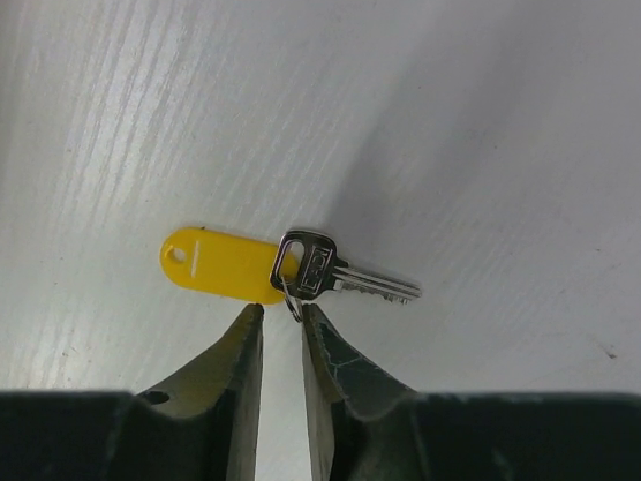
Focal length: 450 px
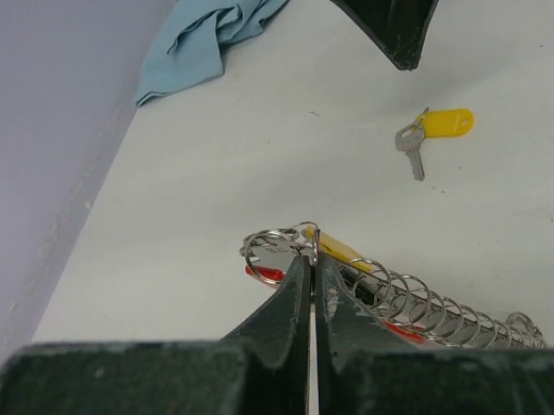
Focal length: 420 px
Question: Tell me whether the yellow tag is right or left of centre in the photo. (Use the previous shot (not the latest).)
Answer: Left.

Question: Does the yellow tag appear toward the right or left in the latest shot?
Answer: Right.

